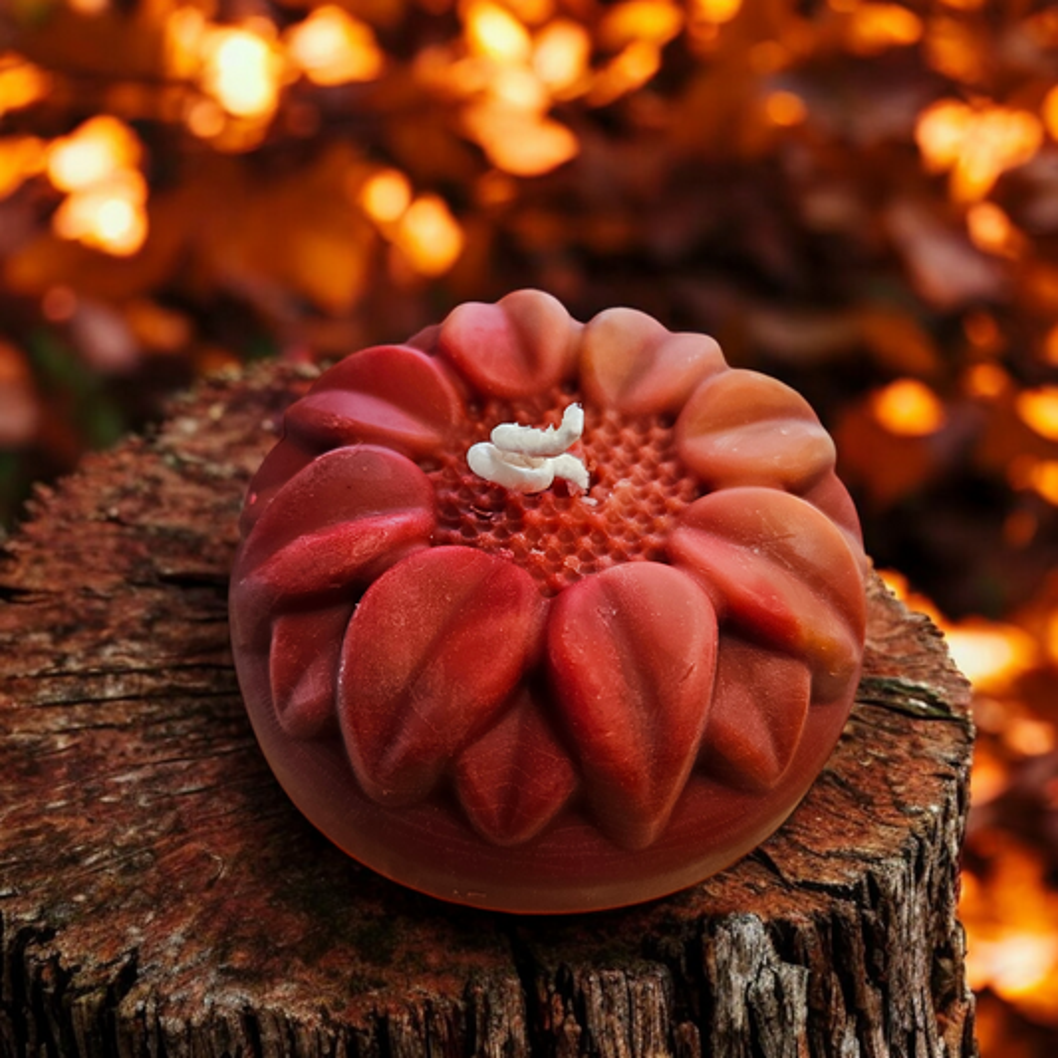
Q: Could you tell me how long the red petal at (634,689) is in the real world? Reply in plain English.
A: It comes to about 3.0 cm.
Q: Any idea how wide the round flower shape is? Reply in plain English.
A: The round flower shape: about 7.0 cm.
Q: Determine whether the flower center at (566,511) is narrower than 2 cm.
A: No
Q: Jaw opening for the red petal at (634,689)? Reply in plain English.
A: roughly 1.6 cm
